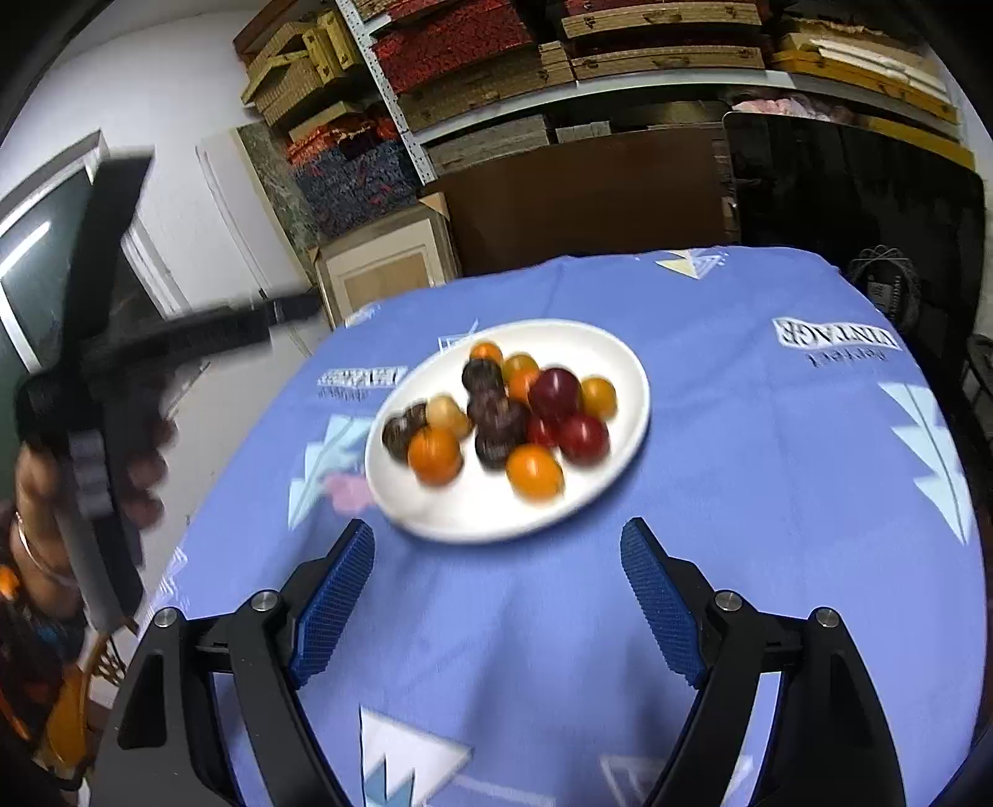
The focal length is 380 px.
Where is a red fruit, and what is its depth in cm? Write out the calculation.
Position in the image: (584, 438)
Edges: (558, 439), (609, 439)
Size in the image = 609 - 558 = 51 px
Real size ~ 3.7 cm
Depth = focal length * real size / size in the image = 380 * 3.7 / 51 = 27.6 cm
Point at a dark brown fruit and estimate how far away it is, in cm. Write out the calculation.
Position in the image: (481, 374)
Edges: (462, 378), (501, 371)
Size in the image = sqrt((501 - 462)**2 + (378 - 371)**2) = 40 px
Real size ~ 3.8 cm
Depth = focal length * real size / size in the image = 380 * 3.8 / 40 = 36.1 cm
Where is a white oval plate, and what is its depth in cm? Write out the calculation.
Position in the image: (477, 508)
Edges: (369, 484), (646, 377)
Size in the image = sqrt((646 - 369)**2 + (484 - 377)**2) = 297 px
Real size ~ 24.5 cm
Depth = focal length * real size / size in the image = 380 * 24.5 / 297 = 31.3 cm
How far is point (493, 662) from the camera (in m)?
0.21
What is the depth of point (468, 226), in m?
1.09
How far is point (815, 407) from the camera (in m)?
0.23
